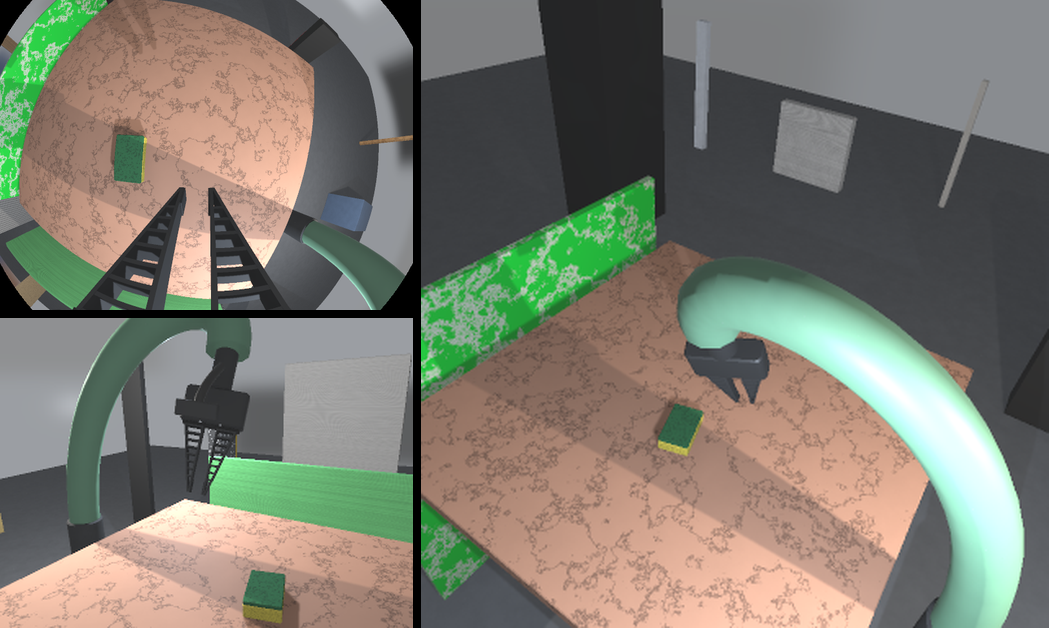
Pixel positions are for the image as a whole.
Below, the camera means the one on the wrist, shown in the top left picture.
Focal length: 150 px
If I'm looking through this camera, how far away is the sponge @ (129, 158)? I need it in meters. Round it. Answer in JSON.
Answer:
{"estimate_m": 0.24}
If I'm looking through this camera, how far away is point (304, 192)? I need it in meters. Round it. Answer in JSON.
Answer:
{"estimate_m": 1.19}
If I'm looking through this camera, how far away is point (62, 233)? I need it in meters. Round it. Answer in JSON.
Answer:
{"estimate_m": 0.22}
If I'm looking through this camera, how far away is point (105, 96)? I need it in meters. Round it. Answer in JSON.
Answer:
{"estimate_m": 0.26}
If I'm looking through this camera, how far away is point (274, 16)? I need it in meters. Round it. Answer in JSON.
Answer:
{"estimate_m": 1.28}
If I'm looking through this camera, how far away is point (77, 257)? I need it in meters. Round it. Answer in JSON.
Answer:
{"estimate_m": 0.32}
